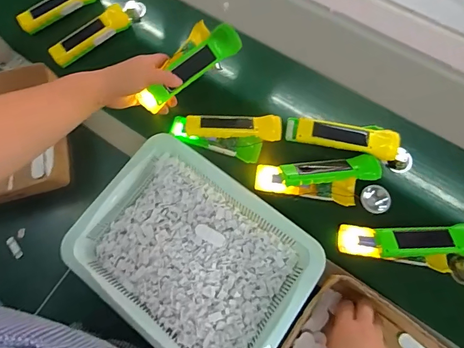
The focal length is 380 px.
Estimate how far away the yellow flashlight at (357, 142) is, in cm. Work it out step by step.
Edges: (287, 120), (411, 157)
True span ~ 22.5 cm
Span in the image = sqrt((411 - 287)**2 + (157 - 120)**2) = 129 px
Depth = focal length * true span / span in the image = 380 * 22.5 / 129 = 66.3 cm
